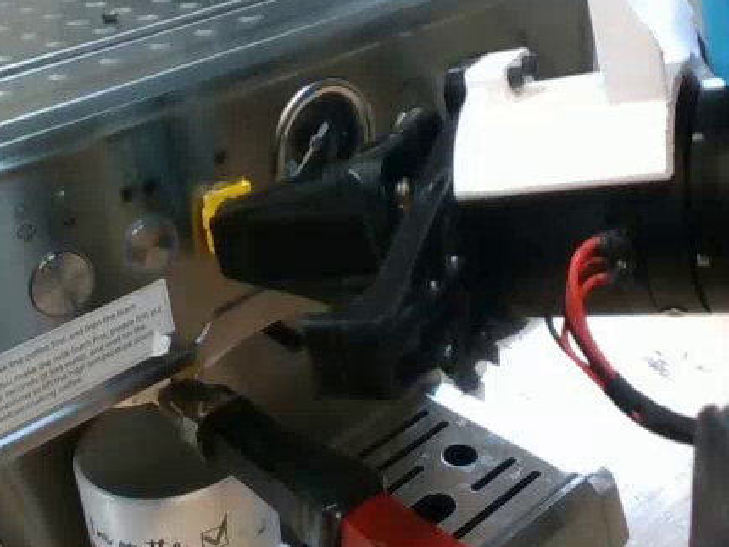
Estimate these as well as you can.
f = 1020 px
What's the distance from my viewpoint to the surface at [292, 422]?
It's about 53.0 cm away.
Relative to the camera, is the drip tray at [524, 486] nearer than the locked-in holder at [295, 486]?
No.
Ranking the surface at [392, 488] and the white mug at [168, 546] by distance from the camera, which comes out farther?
The surface at [392, 488] is farther.
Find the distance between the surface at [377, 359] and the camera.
Depth: 22.9 cm.
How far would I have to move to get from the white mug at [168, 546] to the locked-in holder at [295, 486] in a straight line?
Roughly 10.4 cm in a straight line.
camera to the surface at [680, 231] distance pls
Depth: 25.7 cm.
